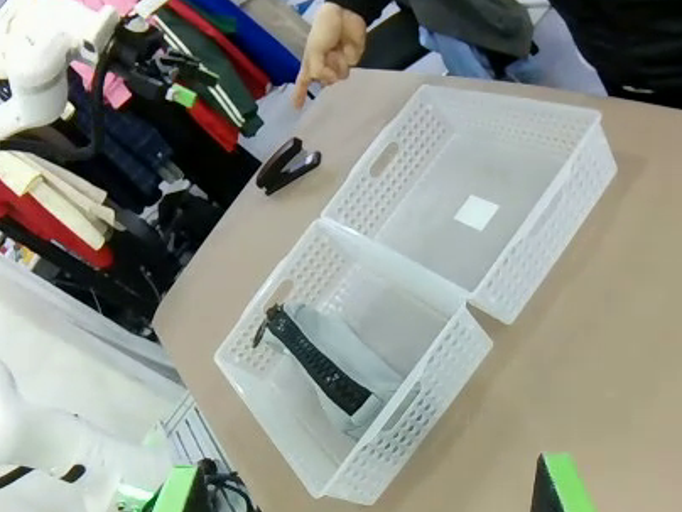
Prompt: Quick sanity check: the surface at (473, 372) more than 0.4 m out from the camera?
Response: Yes

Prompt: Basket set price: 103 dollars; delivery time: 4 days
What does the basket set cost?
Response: The basket set costs 103 dollars.

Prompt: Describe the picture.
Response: Two white plastic baskets sit on a tan table, one holding a grey item with a black strip, with a black stapler nearby, a person's hand above and clothes in the background.

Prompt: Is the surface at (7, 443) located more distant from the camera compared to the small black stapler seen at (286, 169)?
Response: No

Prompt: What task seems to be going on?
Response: A robot seems to be sorting or moving items between the table and the baskets.

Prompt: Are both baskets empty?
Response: No, one has something in it.

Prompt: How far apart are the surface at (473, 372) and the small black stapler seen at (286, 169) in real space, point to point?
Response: 0.58 m

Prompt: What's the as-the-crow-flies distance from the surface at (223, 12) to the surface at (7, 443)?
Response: 1.58 m

